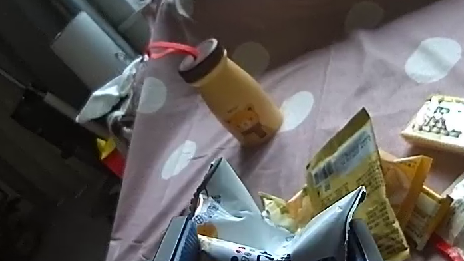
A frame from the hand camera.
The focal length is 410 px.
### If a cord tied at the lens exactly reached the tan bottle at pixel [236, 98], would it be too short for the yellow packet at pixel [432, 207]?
no

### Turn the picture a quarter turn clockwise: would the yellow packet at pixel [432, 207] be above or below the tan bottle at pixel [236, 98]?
below

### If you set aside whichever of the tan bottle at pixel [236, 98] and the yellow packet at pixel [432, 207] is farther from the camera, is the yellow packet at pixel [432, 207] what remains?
yes

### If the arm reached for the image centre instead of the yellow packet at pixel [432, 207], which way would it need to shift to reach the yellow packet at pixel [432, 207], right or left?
right

